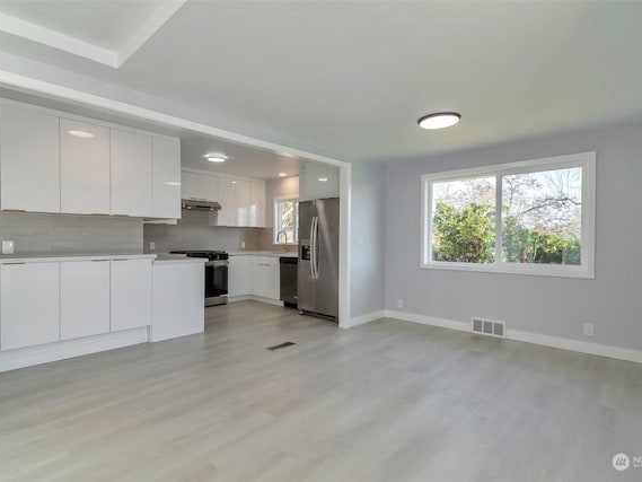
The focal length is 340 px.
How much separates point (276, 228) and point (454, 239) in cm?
381

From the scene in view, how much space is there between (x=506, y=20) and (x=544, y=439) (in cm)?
244

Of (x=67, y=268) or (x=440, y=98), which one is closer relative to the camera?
(x=440, y=98)

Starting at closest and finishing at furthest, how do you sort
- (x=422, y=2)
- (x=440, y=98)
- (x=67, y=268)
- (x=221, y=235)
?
(x=422, y=2), (x=440, y=98), (x=67, y=268), (x=221, y=235)

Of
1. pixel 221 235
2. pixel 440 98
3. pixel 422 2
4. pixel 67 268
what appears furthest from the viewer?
pixel 221 235

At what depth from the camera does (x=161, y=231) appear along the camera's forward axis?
612 centimetres

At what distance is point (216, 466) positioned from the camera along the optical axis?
181cm

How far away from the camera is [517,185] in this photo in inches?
161

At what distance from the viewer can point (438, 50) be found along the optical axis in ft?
6.77

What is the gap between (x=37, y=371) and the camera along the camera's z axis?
3.11m

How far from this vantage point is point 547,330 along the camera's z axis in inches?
149

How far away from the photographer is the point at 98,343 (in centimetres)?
365

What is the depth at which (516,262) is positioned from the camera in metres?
4.08

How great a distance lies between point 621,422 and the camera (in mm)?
2176

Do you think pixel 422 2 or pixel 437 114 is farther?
pixel 437 114

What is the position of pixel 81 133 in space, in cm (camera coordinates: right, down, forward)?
(-240, -108, 349)

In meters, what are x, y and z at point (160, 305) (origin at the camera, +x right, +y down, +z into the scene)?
(-1.85, 0.75, 3.98)

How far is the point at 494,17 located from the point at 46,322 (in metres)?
4.25

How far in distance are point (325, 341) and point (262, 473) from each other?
2.29 meters

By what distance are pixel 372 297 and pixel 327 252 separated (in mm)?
993

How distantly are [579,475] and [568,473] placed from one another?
5 centimetres

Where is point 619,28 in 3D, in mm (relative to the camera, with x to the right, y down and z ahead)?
(1660, -1177, 1793)

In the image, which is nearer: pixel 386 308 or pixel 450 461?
pixel 450 461
